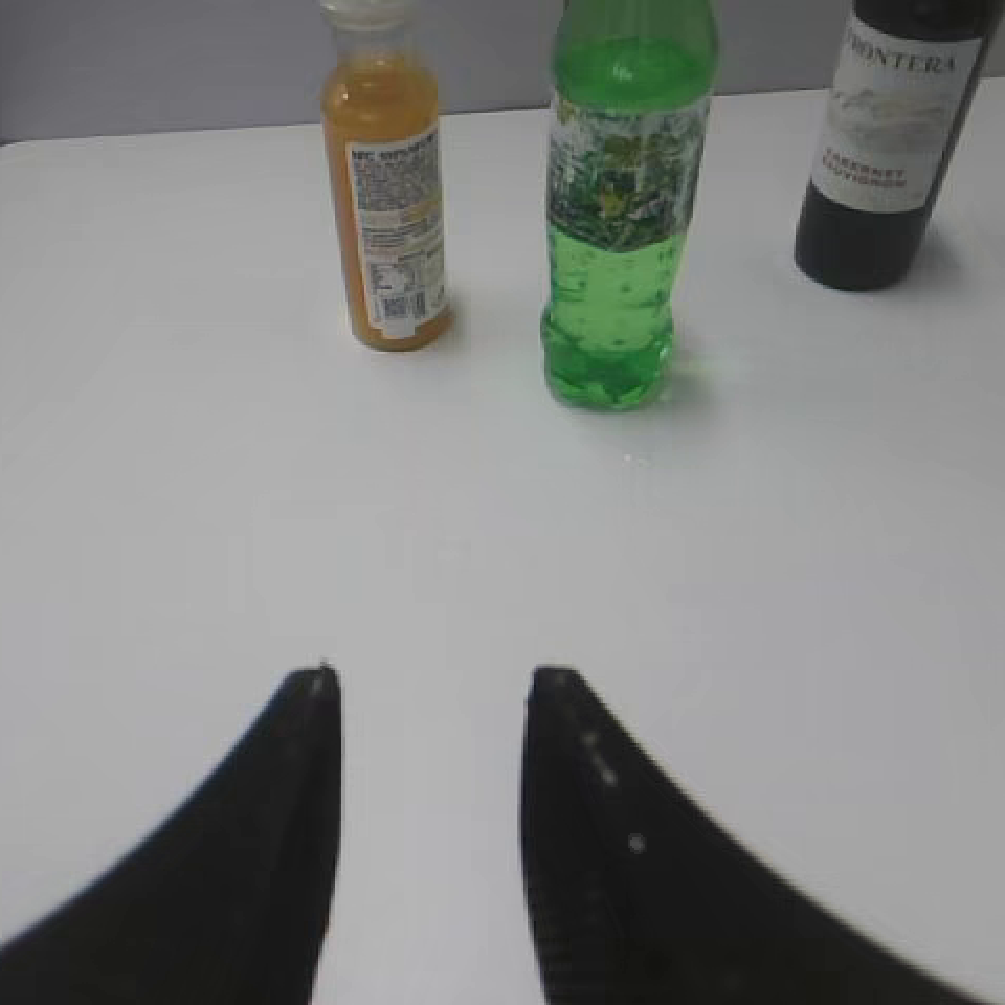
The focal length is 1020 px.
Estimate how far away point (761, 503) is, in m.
0.430
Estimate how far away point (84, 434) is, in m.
0.486
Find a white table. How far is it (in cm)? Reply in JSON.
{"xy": [114, 526], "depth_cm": 44.7}
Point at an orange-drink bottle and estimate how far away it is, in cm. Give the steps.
Pixel: (388, 199)
Edge pixels: (329, 177), (439, 172)
Size in pixels = sqrt((439 - 329)**2 + (177 - 172)**2) = 110 px
Real size ~ 4.9 cm
Depth = focal length * real size / size in pixels = 1020 * 4.9 / 110 = 45.4 cm
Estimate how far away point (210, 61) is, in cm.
63.6
